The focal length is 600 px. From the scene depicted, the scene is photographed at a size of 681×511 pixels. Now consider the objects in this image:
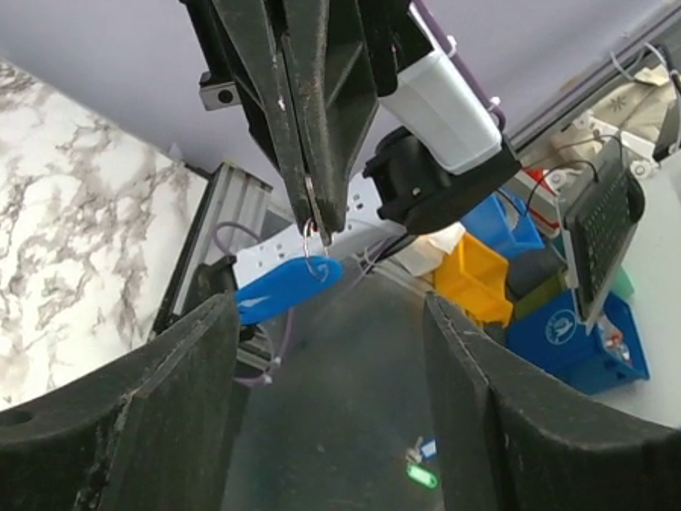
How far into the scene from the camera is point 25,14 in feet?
2.560

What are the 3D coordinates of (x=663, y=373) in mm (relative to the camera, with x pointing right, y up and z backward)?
(1280, -469, -2323)

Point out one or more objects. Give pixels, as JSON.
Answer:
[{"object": "small blue oval plastic keyring", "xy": [293, 288]}]

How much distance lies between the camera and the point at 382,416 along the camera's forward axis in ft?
2.980

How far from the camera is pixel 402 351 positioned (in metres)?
1.009

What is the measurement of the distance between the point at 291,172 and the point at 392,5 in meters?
0.175

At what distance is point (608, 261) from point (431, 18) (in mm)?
583

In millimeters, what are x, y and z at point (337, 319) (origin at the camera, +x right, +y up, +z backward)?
(-4, -101, -949)

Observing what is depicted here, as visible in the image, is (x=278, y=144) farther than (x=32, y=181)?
No

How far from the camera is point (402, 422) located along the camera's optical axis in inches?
36.48

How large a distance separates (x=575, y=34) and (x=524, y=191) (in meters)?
0.273

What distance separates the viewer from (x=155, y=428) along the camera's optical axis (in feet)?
0.278

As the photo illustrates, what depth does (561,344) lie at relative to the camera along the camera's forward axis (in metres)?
2.407

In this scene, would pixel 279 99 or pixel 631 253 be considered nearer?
pixel 279 99

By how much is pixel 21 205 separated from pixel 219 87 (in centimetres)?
57.8

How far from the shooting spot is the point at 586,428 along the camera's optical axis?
0.228 ft

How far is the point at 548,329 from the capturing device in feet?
8.227

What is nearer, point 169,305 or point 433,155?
point 433,155
